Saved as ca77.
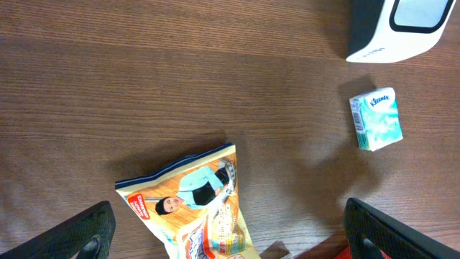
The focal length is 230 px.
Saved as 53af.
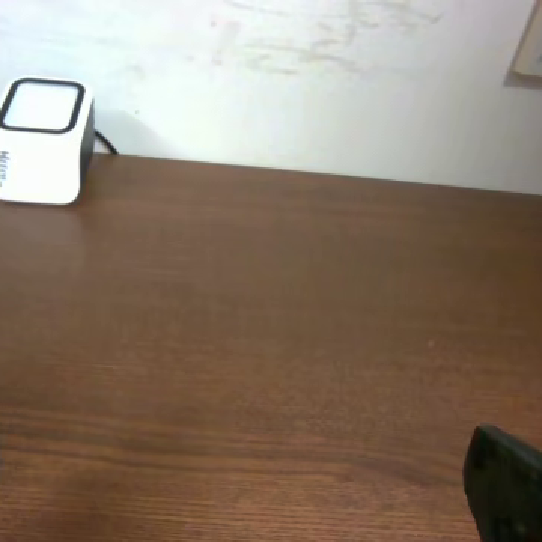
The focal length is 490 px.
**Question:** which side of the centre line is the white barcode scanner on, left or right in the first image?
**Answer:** Right

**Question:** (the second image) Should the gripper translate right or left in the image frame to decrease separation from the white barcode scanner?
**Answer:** Left

